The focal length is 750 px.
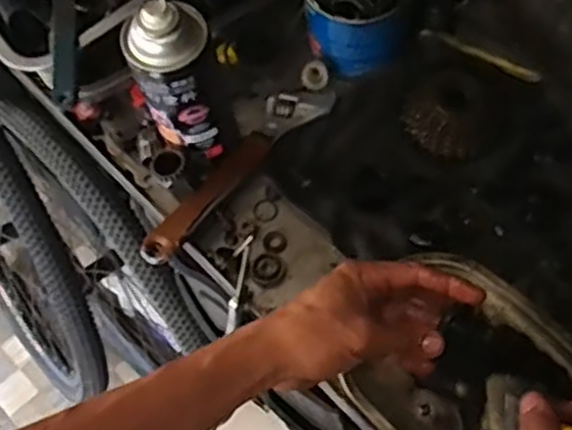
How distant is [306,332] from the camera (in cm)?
49.0

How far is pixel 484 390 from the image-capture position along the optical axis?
55.7 cm

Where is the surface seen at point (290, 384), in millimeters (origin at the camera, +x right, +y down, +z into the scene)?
(5, 117, 511)

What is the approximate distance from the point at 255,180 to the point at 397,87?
16.1 centimetres

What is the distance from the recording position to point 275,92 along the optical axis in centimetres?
74.0

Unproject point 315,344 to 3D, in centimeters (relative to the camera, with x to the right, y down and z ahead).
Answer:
(2.1, 8.5, 48.6)

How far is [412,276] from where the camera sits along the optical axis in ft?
1.697

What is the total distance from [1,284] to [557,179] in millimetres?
1214

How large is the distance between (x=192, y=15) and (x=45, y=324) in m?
1.091

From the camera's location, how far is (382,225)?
65.1cm

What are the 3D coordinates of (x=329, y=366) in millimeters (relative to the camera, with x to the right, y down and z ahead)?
(31, 101, 494)

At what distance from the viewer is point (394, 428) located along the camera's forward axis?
569mm

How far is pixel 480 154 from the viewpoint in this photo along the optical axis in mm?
680

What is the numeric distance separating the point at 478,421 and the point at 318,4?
38.6cm

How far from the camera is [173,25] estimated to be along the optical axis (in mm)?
560

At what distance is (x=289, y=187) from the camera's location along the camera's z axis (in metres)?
0.692
